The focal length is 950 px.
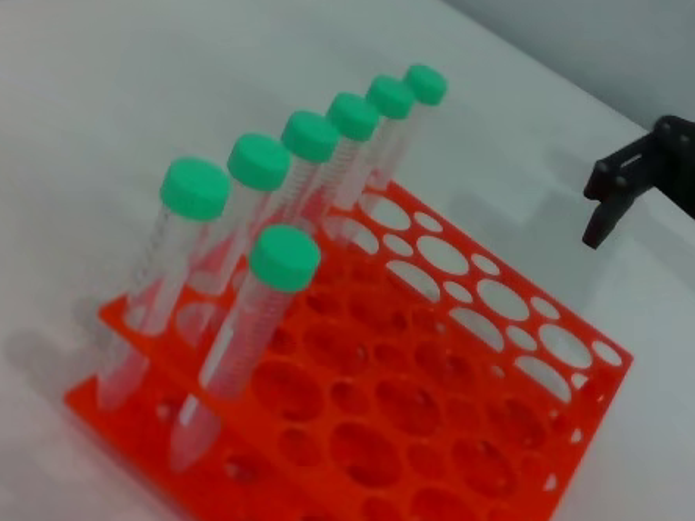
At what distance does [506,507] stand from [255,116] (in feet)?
1.063

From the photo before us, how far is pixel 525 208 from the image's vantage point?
2.172 ft

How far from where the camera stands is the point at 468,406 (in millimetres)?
382

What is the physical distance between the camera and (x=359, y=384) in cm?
36.4

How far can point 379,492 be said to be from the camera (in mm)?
327

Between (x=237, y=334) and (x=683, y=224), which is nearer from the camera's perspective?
(x=237, y=334)

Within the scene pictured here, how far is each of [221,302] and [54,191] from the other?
14.1 cm

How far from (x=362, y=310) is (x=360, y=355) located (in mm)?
31

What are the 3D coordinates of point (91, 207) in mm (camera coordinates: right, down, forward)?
(-122, -25, 456)

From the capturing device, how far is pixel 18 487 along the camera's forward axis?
32.9 centimetres

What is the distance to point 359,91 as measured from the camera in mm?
685

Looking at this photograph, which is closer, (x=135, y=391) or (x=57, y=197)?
(x=135, y=391)

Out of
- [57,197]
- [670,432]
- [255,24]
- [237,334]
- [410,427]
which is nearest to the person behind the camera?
[237,334]

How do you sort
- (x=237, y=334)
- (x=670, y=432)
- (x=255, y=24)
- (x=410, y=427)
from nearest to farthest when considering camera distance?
(x=237, y=334) < (x=410, y=427) < (x=670, y=432) < (x=255, y=24)

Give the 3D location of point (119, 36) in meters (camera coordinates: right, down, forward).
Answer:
(-0.141, -0.139, 0.592)

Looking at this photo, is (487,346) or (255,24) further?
(255,24)

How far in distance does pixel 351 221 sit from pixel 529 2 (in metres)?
0.536

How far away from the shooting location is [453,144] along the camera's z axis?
2.253 feet

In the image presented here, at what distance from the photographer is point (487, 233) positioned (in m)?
0.611

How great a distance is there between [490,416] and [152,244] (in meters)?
0.159

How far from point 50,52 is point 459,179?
0.273 metres

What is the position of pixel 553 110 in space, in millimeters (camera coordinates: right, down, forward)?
(179, -131, 828)

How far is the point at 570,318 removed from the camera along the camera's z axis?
1.531 feet
